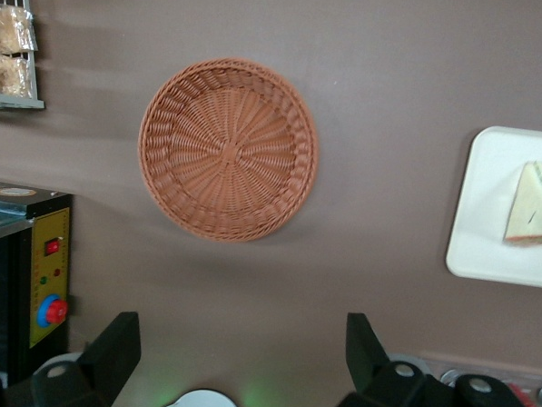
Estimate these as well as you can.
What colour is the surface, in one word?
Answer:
Grey
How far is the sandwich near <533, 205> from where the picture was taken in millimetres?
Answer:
About 567 mm.
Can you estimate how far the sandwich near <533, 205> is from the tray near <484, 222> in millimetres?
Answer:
About 77 mm.
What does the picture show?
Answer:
A robot gripper's view of a grey surface with a round wicker basket, a white tray holding a wedge-shaped food item, a black and yellow machine with a red knob, and a rack of wrapped items.
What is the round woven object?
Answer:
It is a reddish-brown wicker basket.
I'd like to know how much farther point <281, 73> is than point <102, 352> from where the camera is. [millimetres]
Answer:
About 477 mm.
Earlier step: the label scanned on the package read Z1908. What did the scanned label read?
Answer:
The scanned label read Z1908.
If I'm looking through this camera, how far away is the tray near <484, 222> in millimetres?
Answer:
About 618 mm.
